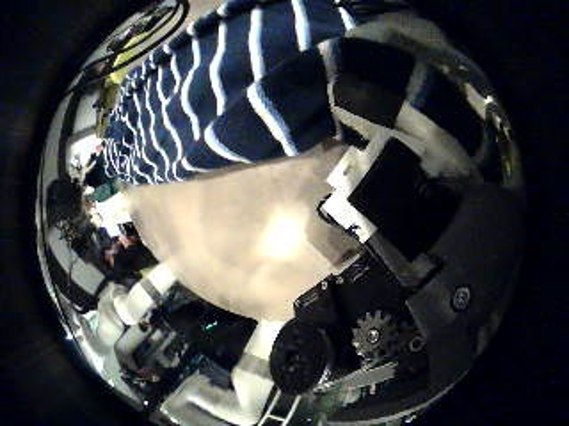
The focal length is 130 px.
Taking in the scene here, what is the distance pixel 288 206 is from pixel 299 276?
0.234 ft

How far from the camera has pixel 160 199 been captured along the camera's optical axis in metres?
0.16

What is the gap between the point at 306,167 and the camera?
82 mm

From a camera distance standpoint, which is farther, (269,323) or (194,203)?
(269,323)

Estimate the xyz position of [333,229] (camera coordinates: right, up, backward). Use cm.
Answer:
(3.8, -1.4, -9.1)

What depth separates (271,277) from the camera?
0.14 meters

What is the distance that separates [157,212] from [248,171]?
214 mm

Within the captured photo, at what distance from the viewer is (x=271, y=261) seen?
0.12 metres

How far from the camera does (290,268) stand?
0.12m

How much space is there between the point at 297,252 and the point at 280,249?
0.02m

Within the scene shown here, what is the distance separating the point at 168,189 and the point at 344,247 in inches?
8.26

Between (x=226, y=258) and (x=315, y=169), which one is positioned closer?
(x=315, y=169)

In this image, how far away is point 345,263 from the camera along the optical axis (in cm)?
9.7

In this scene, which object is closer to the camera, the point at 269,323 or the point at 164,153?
the point at 164,153

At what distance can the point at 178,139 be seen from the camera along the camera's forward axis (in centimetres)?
9.8

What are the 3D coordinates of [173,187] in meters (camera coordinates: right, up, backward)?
(-0.132, 0.028, -0.138)

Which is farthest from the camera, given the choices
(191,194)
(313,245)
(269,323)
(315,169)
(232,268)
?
(269,323)

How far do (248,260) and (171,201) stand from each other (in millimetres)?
131

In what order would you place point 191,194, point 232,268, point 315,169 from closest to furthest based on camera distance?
point 315,169, point 191,194, point 232,268

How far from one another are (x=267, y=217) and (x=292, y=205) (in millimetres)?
24

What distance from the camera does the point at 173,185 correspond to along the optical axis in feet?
0.45

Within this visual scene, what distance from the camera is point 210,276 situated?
191 mm

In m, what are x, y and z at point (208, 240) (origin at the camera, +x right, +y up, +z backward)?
(-0.086, -0.038, -0.149)
